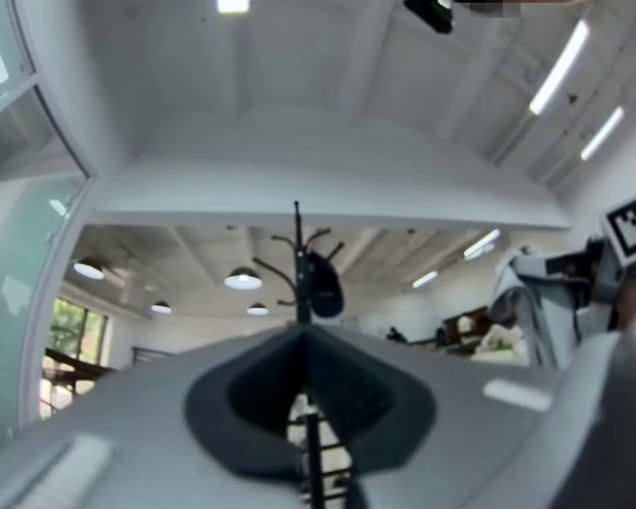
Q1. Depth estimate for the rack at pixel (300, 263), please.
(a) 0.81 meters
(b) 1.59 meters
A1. (a)

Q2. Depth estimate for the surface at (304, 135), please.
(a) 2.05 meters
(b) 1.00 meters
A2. (a)

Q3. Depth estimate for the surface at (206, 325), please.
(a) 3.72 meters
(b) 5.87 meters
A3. (b)

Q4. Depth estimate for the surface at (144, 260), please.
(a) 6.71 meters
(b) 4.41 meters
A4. (b)

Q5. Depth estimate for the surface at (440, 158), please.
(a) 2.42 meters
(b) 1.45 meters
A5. (a)

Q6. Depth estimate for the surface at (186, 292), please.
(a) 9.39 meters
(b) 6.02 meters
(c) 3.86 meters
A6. (b)

